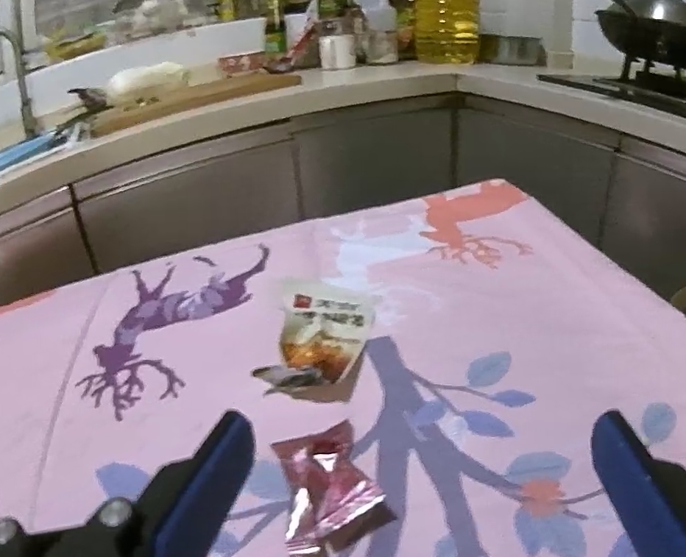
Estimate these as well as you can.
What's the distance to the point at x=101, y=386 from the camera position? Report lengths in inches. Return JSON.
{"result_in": 13.3}
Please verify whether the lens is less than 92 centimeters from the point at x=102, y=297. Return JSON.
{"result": true}
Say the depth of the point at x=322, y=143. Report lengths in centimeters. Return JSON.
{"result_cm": 78.7}
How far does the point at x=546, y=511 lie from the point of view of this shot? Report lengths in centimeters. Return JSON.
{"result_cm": 21.5}
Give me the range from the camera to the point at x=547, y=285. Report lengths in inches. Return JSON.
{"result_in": 15.3}
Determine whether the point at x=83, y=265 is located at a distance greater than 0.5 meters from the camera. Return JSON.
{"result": true}
